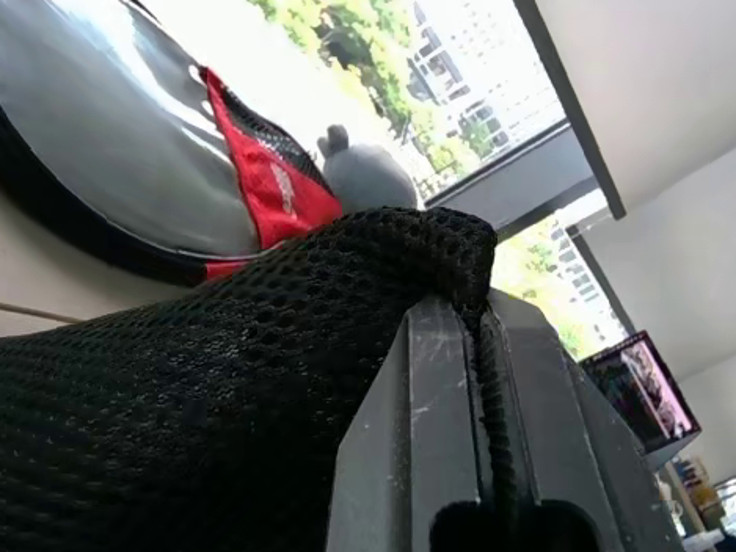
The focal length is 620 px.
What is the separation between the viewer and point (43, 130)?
0.768ft

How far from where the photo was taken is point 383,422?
6.4 cm

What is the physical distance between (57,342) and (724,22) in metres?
0.992

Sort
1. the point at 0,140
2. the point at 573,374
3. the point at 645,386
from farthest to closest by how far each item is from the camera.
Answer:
the point at 645,386
the point at 0,140
the point at 573,374

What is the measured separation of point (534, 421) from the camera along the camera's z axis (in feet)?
0.201

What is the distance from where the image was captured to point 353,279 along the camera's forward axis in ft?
0.323

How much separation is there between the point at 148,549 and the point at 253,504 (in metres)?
0.019

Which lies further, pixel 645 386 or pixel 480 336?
pixel 645 386

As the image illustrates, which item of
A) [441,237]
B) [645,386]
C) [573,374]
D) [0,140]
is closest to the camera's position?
[573,374]

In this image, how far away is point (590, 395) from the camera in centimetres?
6.6

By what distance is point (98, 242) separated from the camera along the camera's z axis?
24.6 cm

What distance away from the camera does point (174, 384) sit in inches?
4.02

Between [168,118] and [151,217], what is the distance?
7.6cm

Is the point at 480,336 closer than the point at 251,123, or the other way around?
the point at 480,336

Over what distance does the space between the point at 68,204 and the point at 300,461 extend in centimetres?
18.1

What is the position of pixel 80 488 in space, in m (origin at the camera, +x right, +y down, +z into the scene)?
(-0.045, 0.033, 0.099)

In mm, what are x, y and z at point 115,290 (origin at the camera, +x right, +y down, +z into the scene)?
(-98, 6, 248)

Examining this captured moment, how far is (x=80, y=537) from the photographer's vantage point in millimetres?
99

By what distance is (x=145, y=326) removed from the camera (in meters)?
0.116

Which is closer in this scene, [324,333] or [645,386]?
[324,333]

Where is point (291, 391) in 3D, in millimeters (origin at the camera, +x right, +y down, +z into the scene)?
(-11, 17, 94)

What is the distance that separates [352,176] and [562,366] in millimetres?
414

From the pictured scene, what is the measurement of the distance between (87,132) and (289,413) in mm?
209
